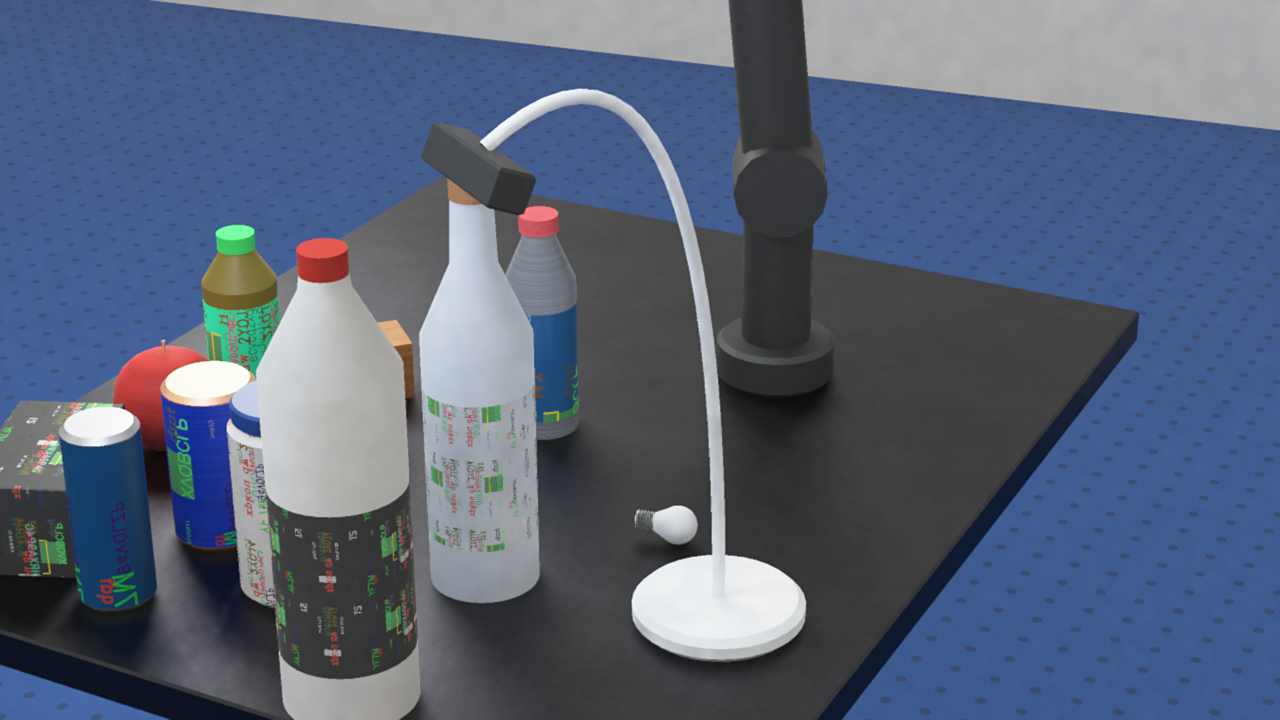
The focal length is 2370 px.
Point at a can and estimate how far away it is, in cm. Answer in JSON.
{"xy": [201, 451], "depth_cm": 165.0}
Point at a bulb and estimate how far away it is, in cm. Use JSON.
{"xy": [669, 523], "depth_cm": 168.1}
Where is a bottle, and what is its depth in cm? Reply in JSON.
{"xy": [338, 501], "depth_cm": 141.4}
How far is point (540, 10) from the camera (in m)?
4.787
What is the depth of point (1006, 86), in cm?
450.4
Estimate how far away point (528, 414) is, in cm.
158.6
